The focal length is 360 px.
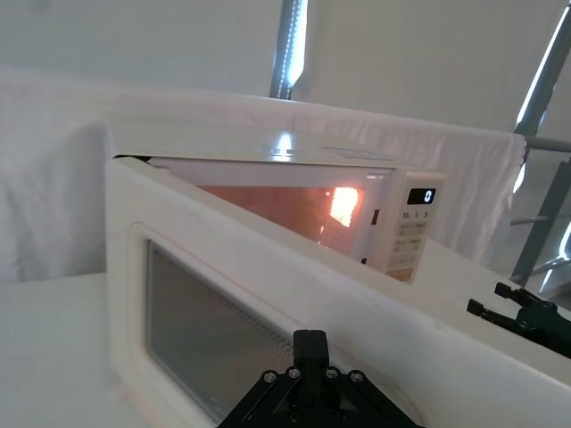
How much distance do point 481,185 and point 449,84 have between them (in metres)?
0.370

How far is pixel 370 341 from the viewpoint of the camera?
175 millimetres

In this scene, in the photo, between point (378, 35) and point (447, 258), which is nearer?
point (447, 258)

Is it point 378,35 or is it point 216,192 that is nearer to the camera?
point 216,192

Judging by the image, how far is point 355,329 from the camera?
178 millimetres

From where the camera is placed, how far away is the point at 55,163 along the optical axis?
1.816 feet

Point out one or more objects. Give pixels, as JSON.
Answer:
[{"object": "window", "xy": [224, 322]}]

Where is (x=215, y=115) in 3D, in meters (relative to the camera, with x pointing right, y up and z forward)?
(-0.136, 0.184, 0.655)

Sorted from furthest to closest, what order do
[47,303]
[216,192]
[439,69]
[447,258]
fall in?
[439,69] > [447,258] > [47,303] > [216,192]

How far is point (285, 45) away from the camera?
916 millimetres

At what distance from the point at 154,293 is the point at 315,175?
0.687 feet

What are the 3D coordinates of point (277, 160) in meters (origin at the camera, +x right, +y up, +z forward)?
(-0.013, 0.059, 0.389)

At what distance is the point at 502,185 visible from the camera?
1302 mm

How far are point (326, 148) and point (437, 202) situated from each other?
0.182 m

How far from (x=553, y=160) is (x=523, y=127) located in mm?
186

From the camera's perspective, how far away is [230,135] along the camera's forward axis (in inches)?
20.90

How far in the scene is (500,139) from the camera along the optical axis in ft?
3.845

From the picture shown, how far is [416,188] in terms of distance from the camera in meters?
0.482
